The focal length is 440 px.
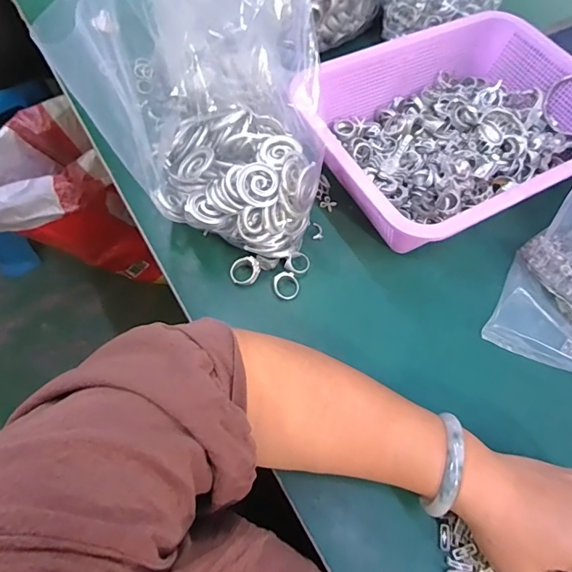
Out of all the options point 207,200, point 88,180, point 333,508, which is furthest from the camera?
point 88,180

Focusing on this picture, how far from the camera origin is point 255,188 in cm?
37.7

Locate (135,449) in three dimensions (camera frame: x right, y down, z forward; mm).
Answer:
(-69, 75, 201)

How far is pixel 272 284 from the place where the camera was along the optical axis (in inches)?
15.94

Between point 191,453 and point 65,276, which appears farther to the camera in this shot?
point 65,276

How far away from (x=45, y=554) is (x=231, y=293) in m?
0.273

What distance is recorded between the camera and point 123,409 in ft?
0.722

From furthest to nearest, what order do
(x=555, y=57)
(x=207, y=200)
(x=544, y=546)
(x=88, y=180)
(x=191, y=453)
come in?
1. (x=88, y=180)
2. (x=555, y=57)
3. (x=207, y=200)
4. (x=544, y=546)
5. (x=191, y=453)

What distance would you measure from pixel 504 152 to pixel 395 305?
20.2 centimetres

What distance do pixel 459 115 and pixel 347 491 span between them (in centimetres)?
39.8

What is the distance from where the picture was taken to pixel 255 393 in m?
0.285

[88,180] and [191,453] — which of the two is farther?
[88,180]

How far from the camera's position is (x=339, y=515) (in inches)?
12.76

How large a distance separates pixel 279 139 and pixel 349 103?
0.414 ft

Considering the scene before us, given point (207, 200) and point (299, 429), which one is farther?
point (207, 200)

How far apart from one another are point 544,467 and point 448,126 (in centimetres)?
34.7

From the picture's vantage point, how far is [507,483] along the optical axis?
11.12 inches

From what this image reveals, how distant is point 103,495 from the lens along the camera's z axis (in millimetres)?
178

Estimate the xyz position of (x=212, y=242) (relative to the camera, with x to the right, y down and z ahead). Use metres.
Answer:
(-0.072, -0.042, 0.427)

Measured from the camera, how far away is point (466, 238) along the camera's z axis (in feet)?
1.427

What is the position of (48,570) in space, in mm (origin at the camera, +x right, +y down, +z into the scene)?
(-79, 95, 145)

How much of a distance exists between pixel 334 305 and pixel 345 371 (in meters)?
0.102

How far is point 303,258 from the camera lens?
0.415 metres
